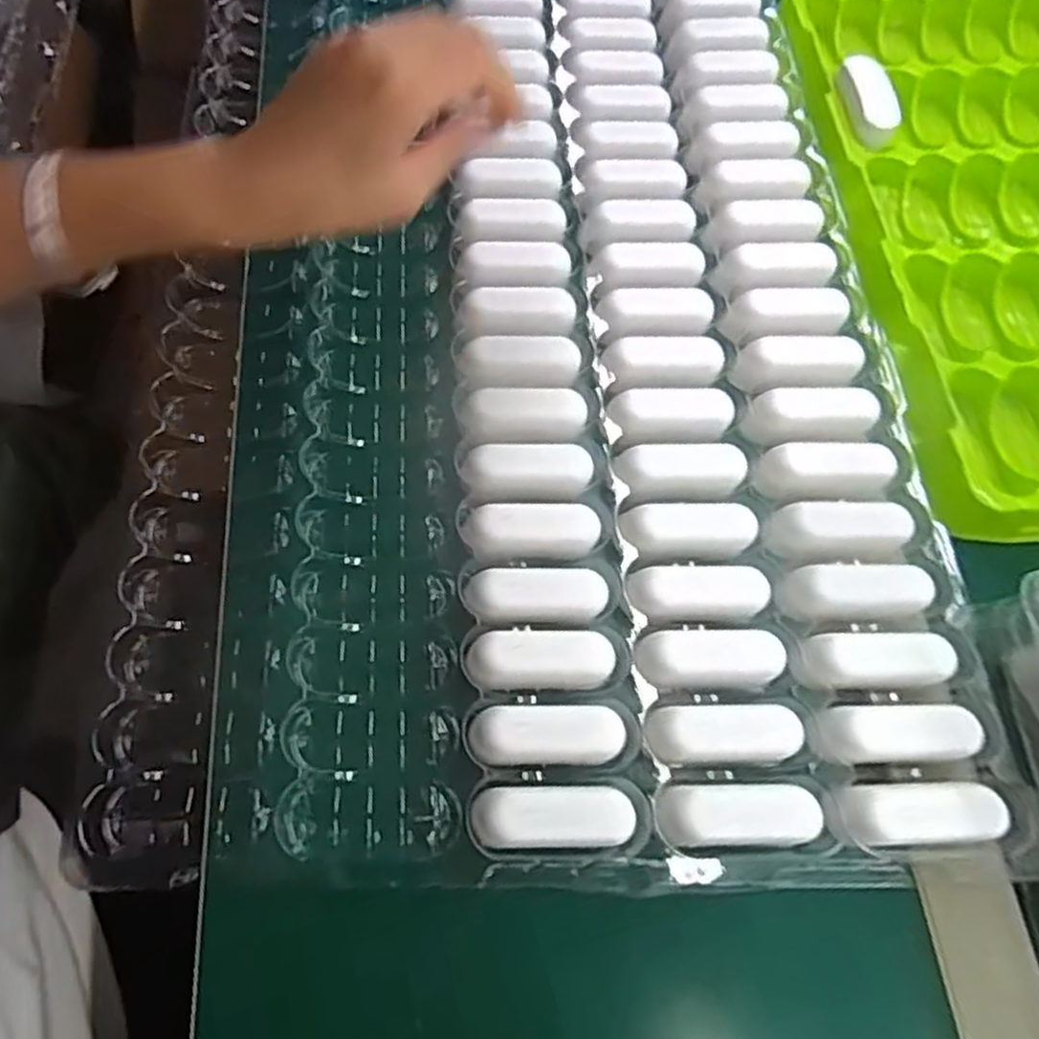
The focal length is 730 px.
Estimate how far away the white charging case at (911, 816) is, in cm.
29.6
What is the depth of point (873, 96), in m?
0.444
